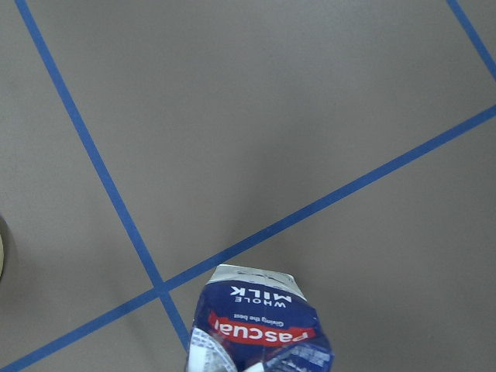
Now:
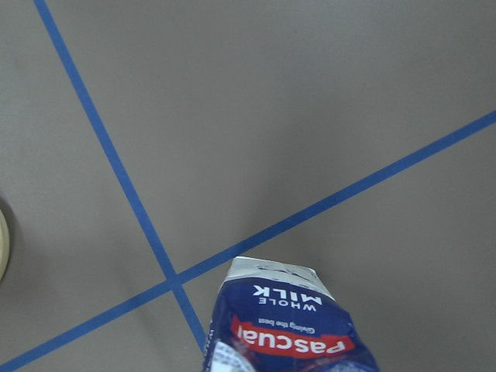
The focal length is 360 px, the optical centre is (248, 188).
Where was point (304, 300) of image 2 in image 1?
[275, 298]
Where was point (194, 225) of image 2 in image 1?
[179, 236]
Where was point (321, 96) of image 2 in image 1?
[296, 114]
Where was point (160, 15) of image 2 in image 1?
[147, 40]
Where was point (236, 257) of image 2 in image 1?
[219, 265]
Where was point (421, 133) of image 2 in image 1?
[388, 148]
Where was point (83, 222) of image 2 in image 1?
[74, 234]
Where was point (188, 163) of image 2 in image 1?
[174, 177]
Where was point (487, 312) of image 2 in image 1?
[452, 312]
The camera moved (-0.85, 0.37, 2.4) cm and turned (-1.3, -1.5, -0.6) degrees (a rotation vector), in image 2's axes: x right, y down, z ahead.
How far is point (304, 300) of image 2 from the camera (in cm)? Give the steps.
In image 1: (275, 298)
Lens distortion: small
Without the rotation = (275, 298) rotated by (1.3, 1.5, 0.6) degrees = (283, 290)
Parallax in x = 283 - 304 = -21 px
Pixels from centre = 283 - 248 = 35 px
Depth = (focal length * move right - pixels from centre * move ahead) / parallax = (360 * (-0.85) - 35 * 2.4) / (-21) = (-306 - 84) / (-21) = -390 / (-21) = 18.6 cm
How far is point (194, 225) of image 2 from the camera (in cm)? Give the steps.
In image 1: (179, 236)
Lens distortion: small
Without the rotation = (179, 236) rotated by (1.3, 1.5, 0.6) degrees = (188, 227)
Parallax in x = 188 - 194 = -6 px, too small to triangulate
Depth by eye ~ 32.6 cm
